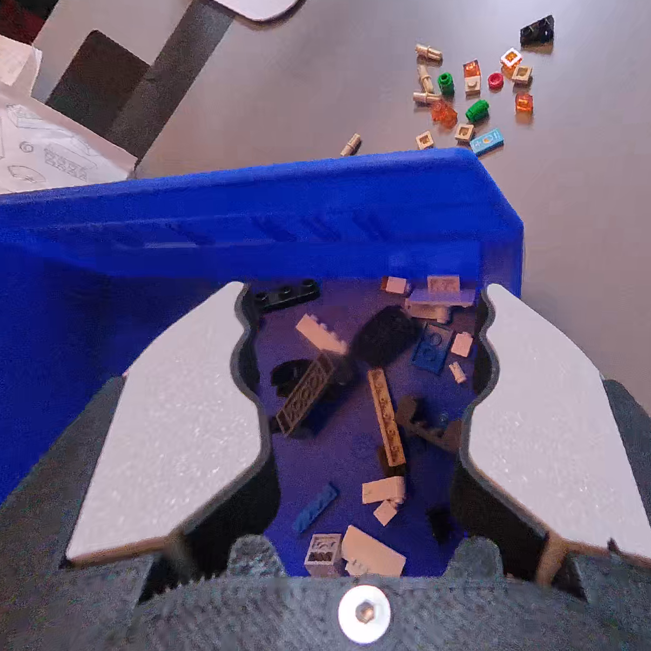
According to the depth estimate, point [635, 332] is 18.1 centimeters from the camera.
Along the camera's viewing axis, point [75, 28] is 39.1 centimeters out.
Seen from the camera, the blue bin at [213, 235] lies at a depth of 21.2 centimeters.
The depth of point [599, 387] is 8.3 centimeters.
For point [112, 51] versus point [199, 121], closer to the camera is point [199, 121].
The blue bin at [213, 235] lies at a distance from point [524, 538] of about 18.5 centimeters.
